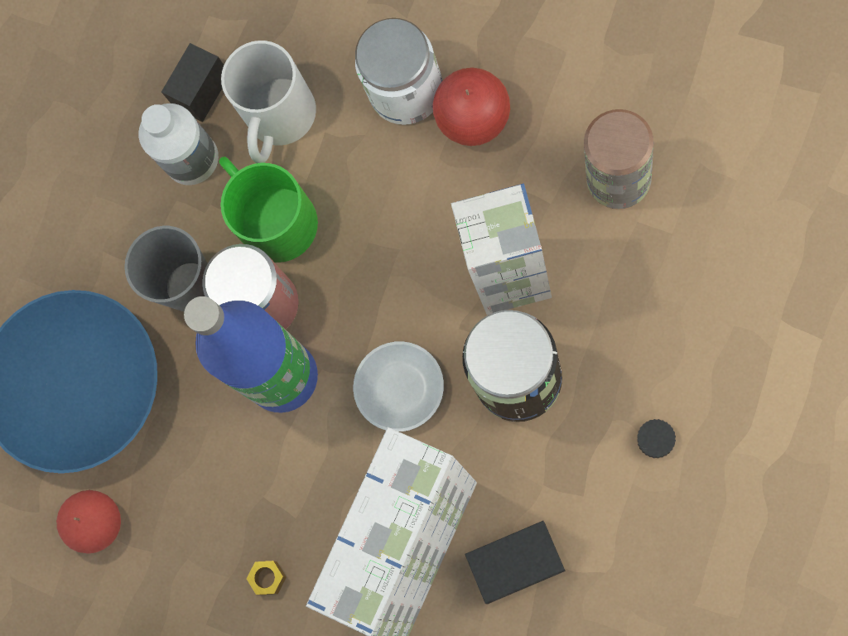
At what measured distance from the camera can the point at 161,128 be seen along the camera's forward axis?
1.48 metres

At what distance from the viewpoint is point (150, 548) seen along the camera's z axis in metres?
1.52

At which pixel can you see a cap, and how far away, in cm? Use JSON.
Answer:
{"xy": [656, 438], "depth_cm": 146.2}

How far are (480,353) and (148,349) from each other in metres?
0.36

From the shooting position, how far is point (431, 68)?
1.49 meters

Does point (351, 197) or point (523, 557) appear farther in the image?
point (351, 197)

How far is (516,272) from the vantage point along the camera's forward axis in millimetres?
1387

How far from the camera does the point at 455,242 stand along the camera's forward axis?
5.063ft

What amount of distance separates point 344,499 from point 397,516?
0.790 feet

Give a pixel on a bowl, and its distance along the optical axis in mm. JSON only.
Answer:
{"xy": [73, 381], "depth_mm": 1561}

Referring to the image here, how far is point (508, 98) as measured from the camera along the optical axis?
4.991 ft

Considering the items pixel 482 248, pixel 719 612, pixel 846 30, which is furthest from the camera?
pixel 846 30

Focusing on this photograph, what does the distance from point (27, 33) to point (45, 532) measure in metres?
0.55

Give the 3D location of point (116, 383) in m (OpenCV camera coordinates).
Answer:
(-0.321, 0.069, 1.554)

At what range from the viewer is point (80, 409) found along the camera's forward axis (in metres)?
1.55

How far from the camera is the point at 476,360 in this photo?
1.37 meters

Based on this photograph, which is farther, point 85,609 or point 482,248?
point 85,609

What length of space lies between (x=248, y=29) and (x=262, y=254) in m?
0.31

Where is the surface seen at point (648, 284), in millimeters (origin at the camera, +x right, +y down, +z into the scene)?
(226, -34, 1507)
